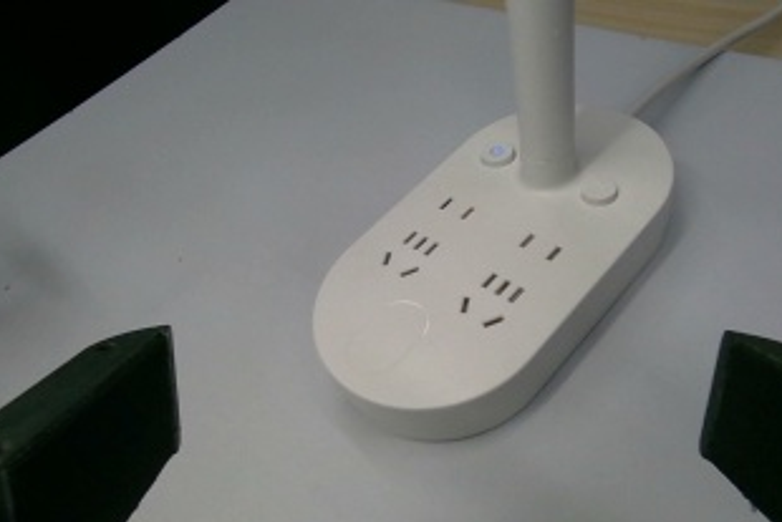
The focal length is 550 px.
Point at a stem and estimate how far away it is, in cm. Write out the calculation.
Position in the image: (541, 87)
Endpoints: (519, 94), (575, 93)
Size in the image = sqrt((575 - 519)**2 + (94 - 93)**2) = 56 px
Real size ~ 2.1 cm
Distance from the camera = focal length * real size / size in the image = 550 * 2.1 / 56 = 20.6 cm
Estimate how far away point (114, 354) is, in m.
0.080
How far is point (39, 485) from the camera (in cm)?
6.0
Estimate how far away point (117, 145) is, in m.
0.432
